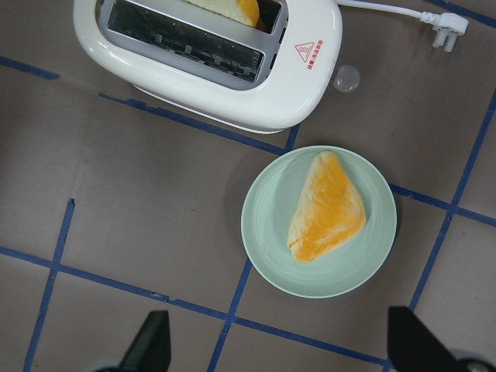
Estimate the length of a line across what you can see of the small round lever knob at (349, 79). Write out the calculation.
Actual size ≈ 2.3 cm
Endpoints: (334, 79), (359, 79)
Size in pixels = 359 - 334 = 25 px
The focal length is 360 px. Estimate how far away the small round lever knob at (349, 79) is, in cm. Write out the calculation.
Depth = focal length · actual size / size in pixels = 360 · 2.3 / 25 = 33.1 cm
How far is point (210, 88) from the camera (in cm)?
29.8
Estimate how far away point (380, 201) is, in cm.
46.6
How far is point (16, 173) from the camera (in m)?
0.458
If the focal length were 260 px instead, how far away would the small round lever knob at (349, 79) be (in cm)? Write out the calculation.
Depth = focal length · actual size / size in pixels = 260 · 2.3 / 25 = 23.9 cm
